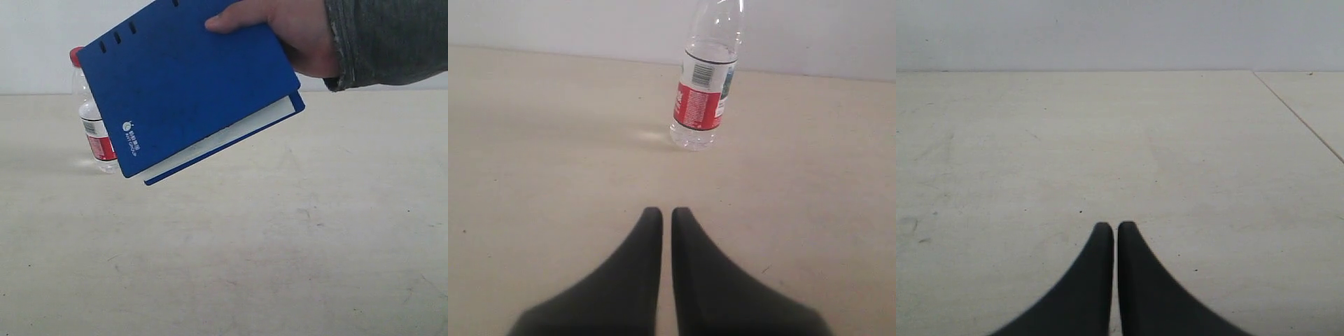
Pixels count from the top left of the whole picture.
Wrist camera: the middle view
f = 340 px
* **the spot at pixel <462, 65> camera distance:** 535 millimeters
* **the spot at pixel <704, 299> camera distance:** 64 millimeters
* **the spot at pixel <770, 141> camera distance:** 476 millimeters
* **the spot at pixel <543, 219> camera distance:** 313 millimeters
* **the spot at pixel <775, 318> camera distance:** 55 millimeters
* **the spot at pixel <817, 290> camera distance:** 290 millimeters
